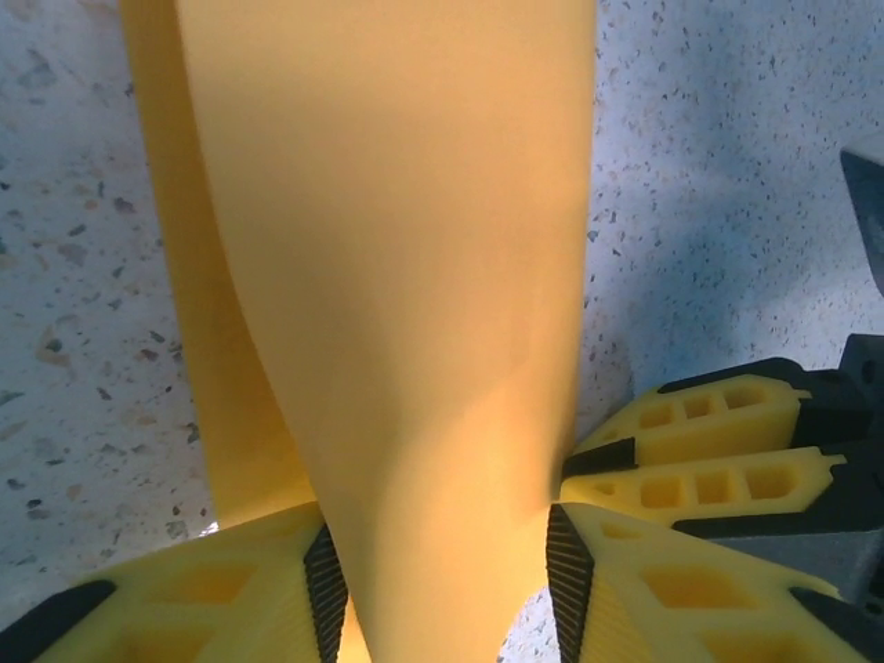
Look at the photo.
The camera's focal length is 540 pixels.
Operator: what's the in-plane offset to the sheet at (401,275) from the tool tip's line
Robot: Translate 1.0 centimetres left and 3.5 centimetres up.
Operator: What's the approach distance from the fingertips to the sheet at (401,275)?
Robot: 3.1 centimetres.
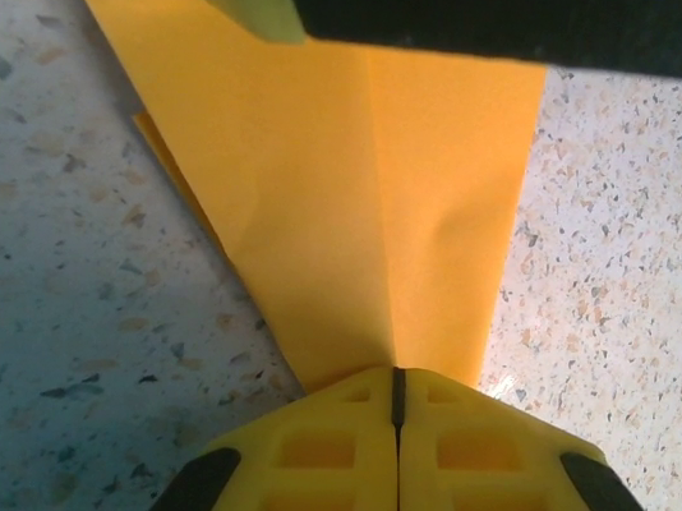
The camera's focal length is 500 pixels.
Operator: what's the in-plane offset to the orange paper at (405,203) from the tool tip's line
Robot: Translate 0.1 centimetres right and 3.2 centimetres up.
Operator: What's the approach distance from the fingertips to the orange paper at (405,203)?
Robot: 1.6 centimetres.
